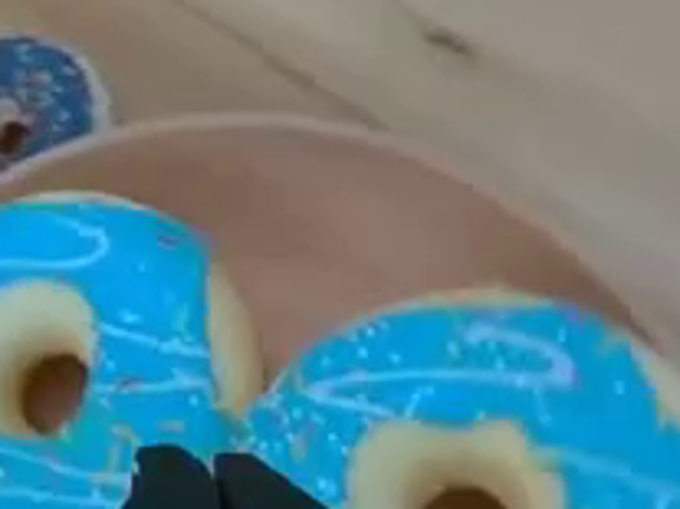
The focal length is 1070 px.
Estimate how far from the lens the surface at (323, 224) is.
~21.9 centimeters.

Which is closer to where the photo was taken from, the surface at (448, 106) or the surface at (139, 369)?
The surface at (139, 369).

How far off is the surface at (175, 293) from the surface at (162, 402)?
~2.1 centimeters.

